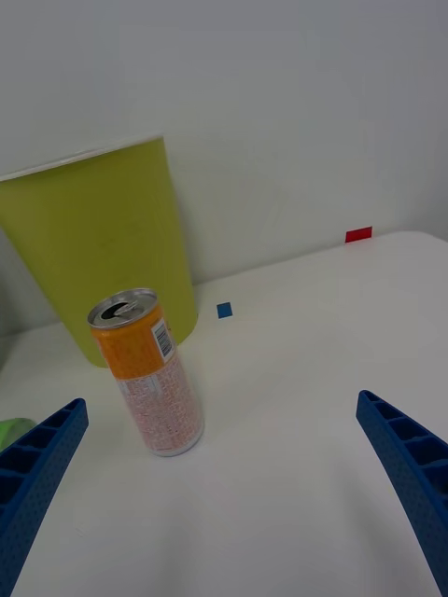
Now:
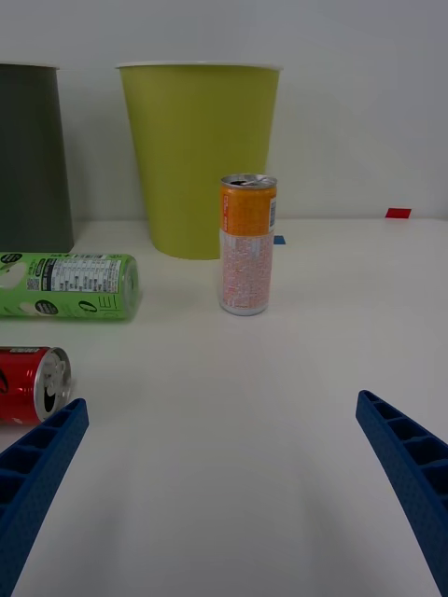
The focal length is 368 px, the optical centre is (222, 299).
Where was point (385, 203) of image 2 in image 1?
[341, 229]
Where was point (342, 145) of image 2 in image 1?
[272, 182]
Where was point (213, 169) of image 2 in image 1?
[109, 271]
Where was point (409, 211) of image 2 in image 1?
[370, 229]
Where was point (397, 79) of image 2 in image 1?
[310, 98]
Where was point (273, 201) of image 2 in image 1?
[156, 327]
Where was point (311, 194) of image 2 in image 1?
[254, 241]
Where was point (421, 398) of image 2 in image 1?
[407, 579]
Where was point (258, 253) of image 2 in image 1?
[160, 390]
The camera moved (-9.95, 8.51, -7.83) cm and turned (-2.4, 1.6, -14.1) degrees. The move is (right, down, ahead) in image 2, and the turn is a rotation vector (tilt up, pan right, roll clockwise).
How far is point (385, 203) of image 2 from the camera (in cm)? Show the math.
Same point in image 1: (341, 229)
Lens distortion: small
With the camera's turn undone = (341, 229) rotated by (2.4, -1.6, 14.1) degrees = (346, 244)
Disparity in y = 244 − 203 = 41 px
Pixels from centre = 244 − 299 = -55 px
Depth = (focal length × move down − pixels from centre × move ahead) / disparity = (368 × 8.51 − (-55) × (-7.83)) / 41 = (3131.68 − 430.65) / 41 = 2701.03 / 41 = 65.9 cm
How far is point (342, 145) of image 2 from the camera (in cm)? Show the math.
Same point in image 1: (272, 182)
Lens distortion: small
With the camera's turn undone = (272, 182) rotated by (2.4, -1.6, 14.1) degrees = (291, 180)
Disparity in x = 291 − 342 = -51 px
Pixels from centre = 291 − 222 = 69 px
Depth = (focal length × move right − pixels from centre × move ahead) / disparity = (368 × (-9.95) − 69 × (-7.83)) / (-51) = (-3661.6 − (-540.27)) / (-51) = -3121.33 / (-51) = 61.2 cm
